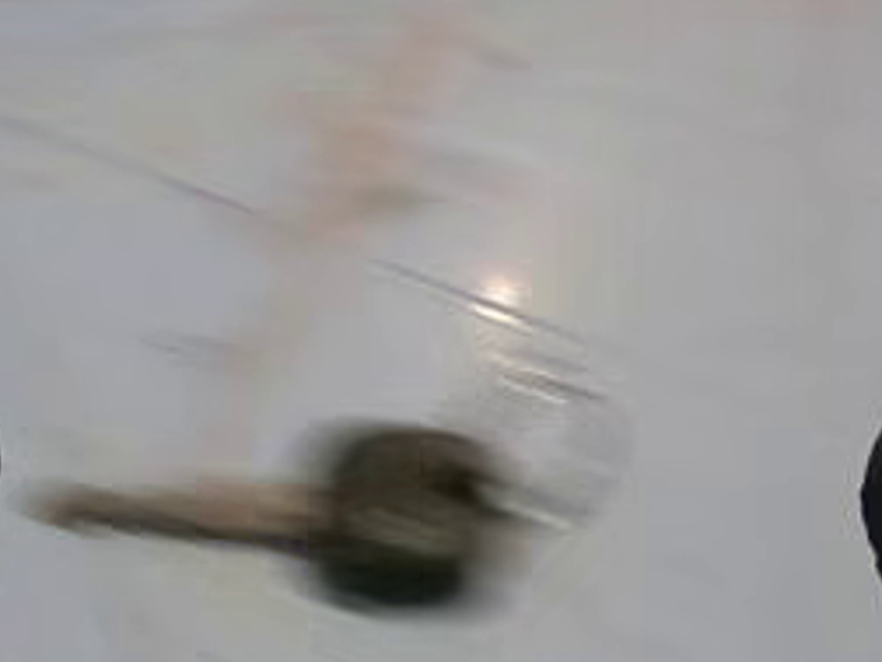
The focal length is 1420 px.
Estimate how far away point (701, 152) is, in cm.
37.3
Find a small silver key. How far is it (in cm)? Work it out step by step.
Pixel: (397, 513)
Edges: (43, 516), (502, 516)
Apparent span = 502 - 43 = 459 px
Real span ~ 7.9 cm
Depth = focal length * real span / apparent span = 1420 * 7.9 / 459 = 24.4 cm
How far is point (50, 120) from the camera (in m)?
0.344
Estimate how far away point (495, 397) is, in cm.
27.9
